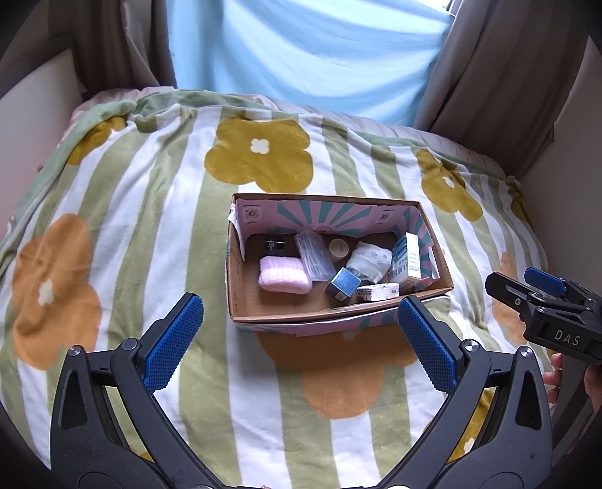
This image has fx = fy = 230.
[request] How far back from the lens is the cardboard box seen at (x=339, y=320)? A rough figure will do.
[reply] 0.28m
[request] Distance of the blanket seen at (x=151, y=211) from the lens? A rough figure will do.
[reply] 0.37m
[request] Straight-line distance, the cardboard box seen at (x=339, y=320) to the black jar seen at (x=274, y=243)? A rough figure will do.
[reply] 0.17m
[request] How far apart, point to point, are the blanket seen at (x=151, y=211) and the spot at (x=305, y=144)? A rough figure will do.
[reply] 0.39m
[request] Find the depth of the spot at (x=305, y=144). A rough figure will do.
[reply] 0.56m
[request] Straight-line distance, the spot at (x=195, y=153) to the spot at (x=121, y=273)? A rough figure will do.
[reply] 0.31m
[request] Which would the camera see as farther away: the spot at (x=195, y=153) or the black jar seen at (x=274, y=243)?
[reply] the spot at (x=195, y=153)
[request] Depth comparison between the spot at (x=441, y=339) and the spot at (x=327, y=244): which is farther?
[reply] the spot at (x=327, y=244)
